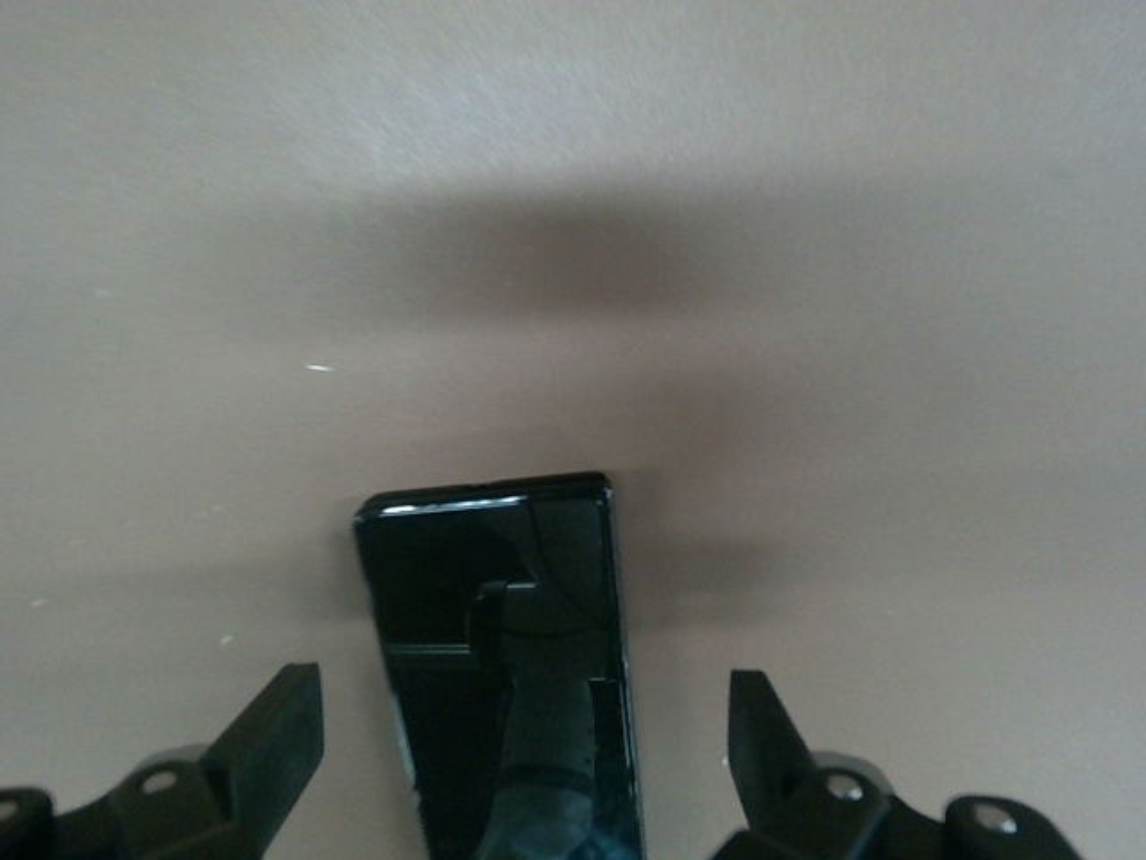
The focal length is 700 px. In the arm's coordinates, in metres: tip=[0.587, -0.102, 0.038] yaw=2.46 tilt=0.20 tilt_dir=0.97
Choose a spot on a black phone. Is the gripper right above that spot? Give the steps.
Black phone: at (491, 577)
Spot straight below the gripper: (536, 605)
Offset right in the image ≈ -0.013 m
Offset up in the image ≈ 0.009 m
Image right, in the arm's axes = (cos(yaw), sin(yaw)) = (cos(2.46), sin(2.46)) = (-0.777, 0.630)
Image up, in the arm's axes = (-sin(yaw), cos(yaw)) = (-0.630, -0.777)
Move = offset right * image right + offset up * image up = -0.013 * (-0.777, 0.630) + 0.009 * (-0.630, -0.777) = (0.004, -0.015) m
Goal = tip + move = (0.587, -0.102) + (0.004, -0.015) = (0.591, -0.117) m
Distance to move = sqrt(0.004^2 + (-0.015)^2) = 0.016 m
Lined up (within 0.02 m)? 0.016 < 0.02, so yes
